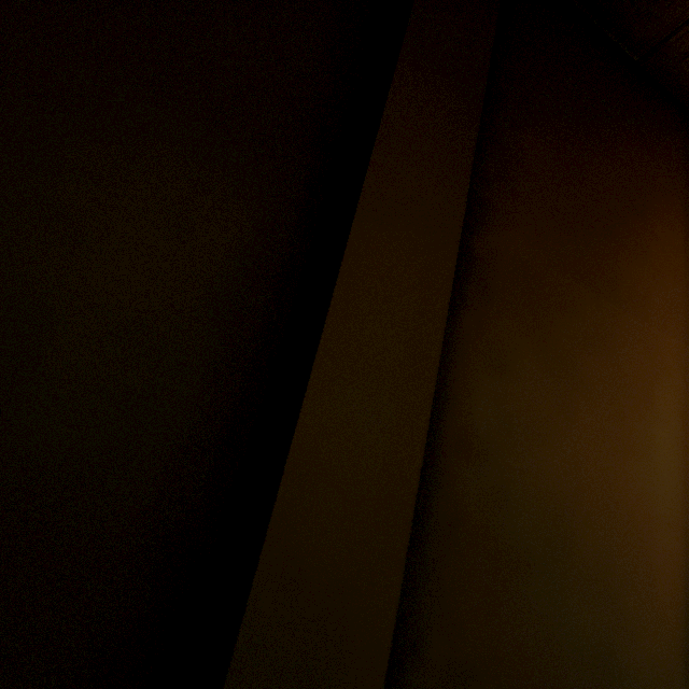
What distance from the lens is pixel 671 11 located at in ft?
4.81

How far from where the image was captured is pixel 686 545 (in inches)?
45.2

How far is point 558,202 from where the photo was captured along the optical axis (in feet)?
3.99

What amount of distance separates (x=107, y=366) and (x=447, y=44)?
129 centimetres

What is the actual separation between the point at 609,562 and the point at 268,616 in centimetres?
100

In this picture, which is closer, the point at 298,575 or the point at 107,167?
the point at 298,575

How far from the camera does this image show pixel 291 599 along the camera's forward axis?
61 cm

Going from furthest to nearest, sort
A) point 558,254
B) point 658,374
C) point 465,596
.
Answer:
point 658,374 > point 558,254 > point 465,596

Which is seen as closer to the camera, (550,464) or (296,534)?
(296,534)

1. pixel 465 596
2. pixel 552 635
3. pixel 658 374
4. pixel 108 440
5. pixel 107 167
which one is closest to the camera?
pixel 108 440

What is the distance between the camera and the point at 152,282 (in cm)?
66

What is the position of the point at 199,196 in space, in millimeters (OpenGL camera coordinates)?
(-306, 313, -728)

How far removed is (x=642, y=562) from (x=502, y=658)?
0.59 metres

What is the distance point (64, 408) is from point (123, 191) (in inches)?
16.5

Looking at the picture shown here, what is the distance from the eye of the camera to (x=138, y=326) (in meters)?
0.64

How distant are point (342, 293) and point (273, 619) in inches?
24.5

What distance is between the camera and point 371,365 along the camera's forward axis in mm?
756

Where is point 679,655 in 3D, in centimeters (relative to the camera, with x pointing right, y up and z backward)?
(101, -94, -104)

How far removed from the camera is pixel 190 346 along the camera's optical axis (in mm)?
668

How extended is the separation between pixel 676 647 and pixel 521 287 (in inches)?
46.6

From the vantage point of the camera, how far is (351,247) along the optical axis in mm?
791

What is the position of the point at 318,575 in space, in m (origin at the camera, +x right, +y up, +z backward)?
(-0.05, -0.43, -0.64)

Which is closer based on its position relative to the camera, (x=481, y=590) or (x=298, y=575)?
(x=298, y=575)
